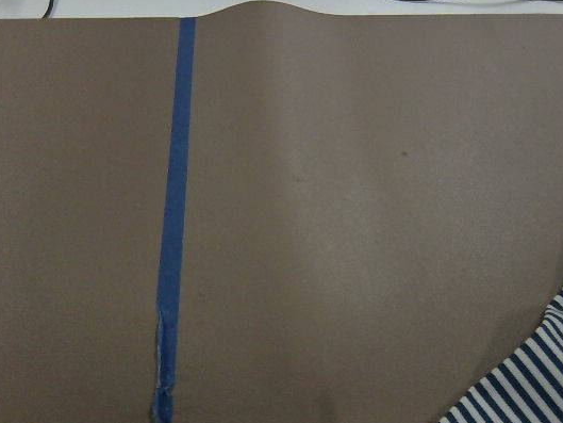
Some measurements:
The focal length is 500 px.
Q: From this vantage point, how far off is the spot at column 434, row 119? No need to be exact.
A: about 28 cm
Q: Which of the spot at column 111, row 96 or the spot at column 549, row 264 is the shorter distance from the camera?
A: the spot at column 549, row 264
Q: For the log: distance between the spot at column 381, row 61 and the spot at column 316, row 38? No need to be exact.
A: about 4 cm
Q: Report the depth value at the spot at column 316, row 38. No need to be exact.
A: about 31 cm
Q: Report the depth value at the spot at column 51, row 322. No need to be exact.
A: about 22 cm
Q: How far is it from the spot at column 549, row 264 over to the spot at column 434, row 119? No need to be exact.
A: about 10 cm
